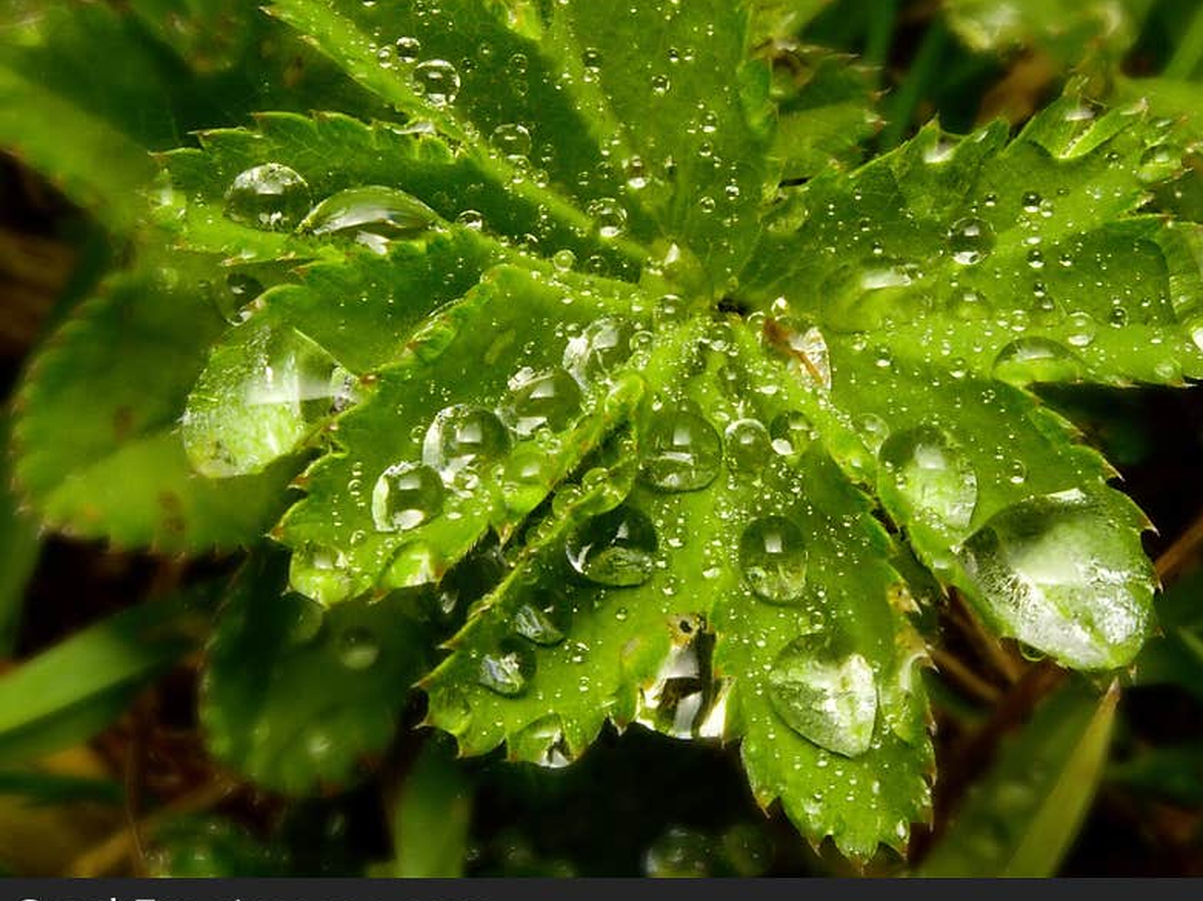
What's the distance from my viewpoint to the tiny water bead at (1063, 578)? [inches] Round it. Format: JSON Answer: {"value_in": 3}
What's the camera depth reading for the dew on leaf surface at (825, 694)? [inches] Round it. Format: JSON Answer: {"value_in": 3}
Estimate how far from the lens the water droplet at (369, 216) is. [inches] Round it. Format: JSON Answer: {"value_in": 3}
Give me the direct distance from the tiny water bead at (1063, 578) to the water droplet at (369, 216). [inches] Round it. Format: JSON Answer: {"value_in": 1}
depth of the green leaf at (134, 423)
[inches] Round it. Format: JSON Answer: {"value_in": 3}
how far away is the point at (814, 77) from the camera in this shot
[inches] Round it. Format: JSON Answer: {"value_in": 3}
